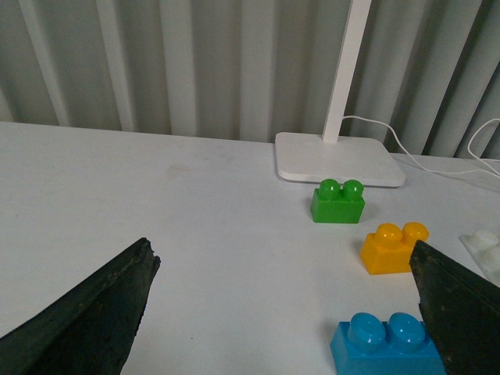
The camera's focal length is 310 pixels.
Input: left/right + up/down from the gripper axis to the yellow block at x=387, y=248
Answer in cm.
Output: right: 14.1cm and down: 15.5cm
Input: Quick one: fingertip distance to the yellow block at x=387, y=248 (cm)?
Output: 27.8cm
